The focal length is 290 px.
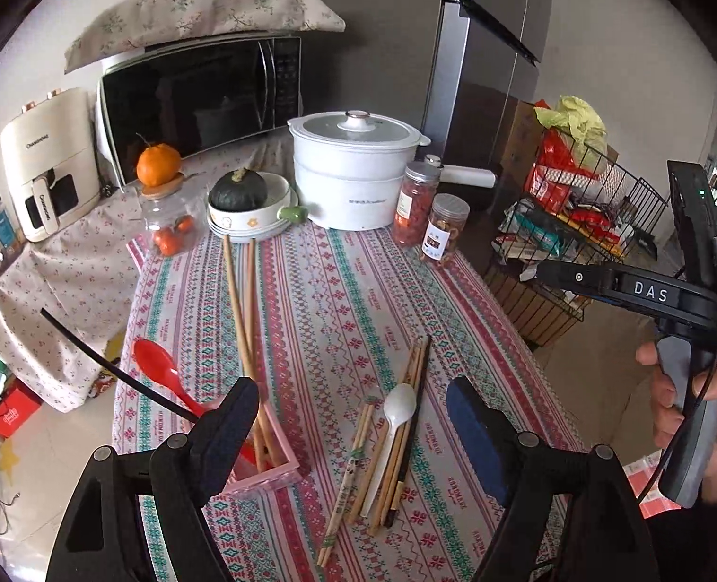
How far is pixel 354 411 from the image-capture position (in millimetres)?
314

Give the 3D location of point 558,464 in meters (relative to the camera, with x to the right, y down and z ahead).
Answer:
(0.060, 0.050, 0.059)

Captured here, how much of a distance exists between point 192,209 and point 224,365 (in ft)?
1.104

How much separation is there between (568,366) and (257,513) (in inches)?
38.99

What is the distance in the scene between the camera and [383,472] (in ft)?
0.859

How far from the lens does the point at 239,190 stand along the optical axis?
1.456ft

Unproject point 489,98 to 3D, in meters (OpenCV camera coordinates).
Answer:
(0.393, -0.584, 0.668)

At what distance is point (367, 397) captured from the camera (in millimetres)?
326

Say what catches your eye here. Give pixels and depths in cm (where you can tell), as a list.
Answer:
- white pot (354, 169): 43.5 cm
- squash (245, 204): 45.0 cm
- pink slotted basket (274, 472): 17.6 cm
- red spoon (160, 369): 17.6 cm
- black chopstick (104, 362)
- wire basket rack (586, 207)

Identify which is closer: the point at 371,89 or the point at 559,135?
the point at 559,135

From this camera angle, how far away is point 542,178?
1.635ft

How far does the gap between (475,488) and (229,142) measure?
0.782m

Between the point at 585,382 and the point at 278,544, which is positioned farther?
the point at 585,382

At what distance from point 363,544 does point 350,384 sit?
0.630ft

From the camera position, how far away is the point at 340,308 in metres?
0.421

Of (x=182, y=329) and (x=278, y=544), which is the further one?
(x=182, y=329)

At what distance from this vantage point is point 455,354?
0.380 metres

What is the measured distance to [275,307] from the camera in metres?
0.410
